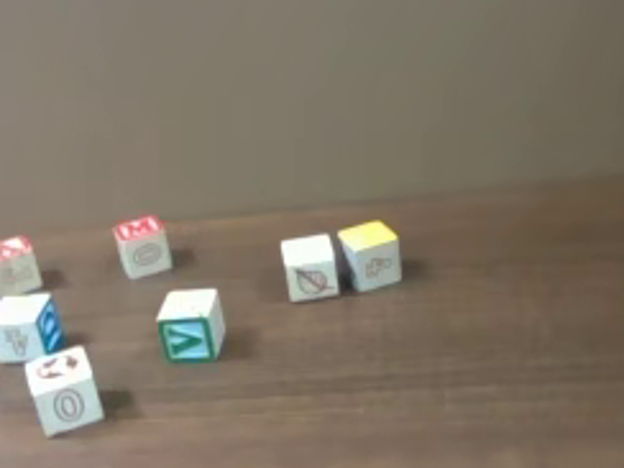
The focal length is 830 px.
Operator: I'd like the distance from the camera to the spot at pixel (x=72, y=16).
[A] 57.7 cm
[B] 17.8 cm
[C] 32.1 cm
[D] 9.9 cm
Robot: [A]
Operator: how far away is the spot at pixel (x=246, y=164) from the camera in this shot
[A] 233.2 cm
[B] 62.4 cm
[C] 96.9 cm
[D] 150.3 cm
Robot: [B]
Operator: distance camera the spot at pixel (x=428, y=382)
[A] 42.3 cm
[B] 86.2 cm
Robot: [A]
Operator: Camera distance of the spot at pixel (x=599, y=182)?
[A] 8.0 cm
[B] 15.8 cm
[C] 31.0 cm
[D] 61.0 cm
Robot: [D]
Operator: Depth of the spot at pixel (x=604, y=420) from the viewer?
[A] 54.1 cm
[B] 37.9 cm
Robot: [B]
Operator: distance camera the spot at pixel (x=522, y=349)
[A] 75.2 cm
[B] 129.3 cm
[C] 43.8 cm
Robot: [C]
